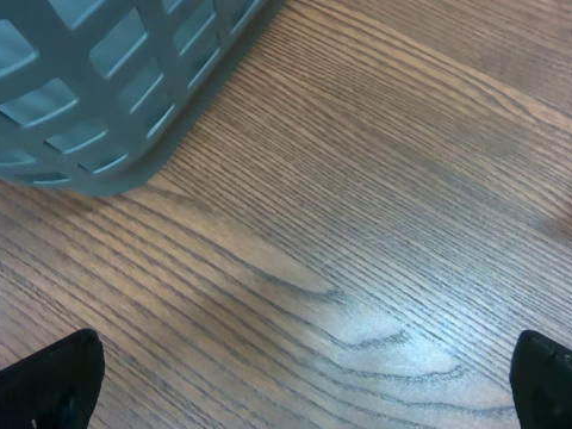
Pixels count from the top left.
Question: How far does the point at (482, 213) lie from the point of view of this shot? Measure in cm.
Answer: 20.3cm

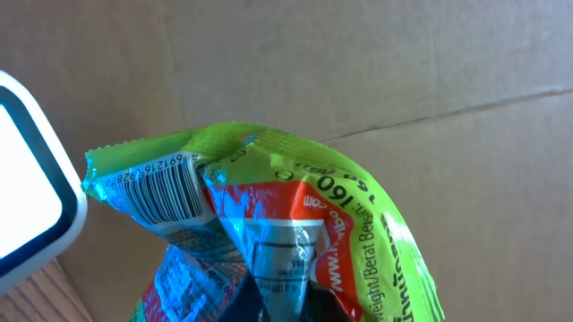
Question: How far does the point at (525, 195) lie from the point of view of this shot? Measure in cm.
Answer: 21.8cm

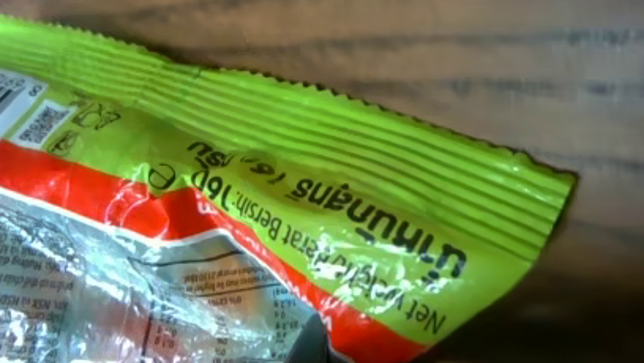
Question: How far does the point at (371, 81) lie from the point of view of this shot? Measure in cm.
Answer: 8.0cm

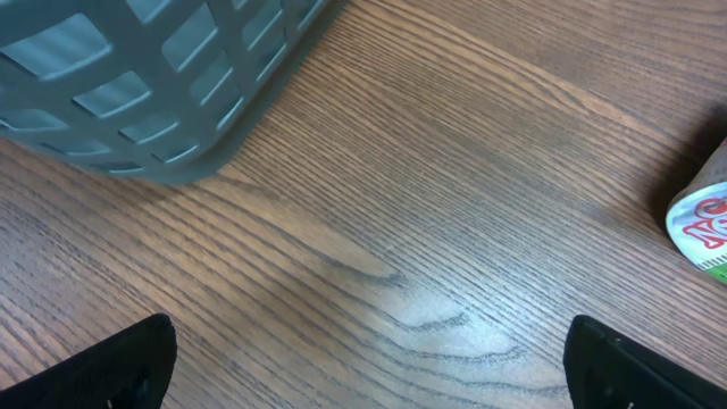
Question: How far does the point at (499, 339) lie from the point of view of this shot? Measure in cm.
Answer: 18.4cm

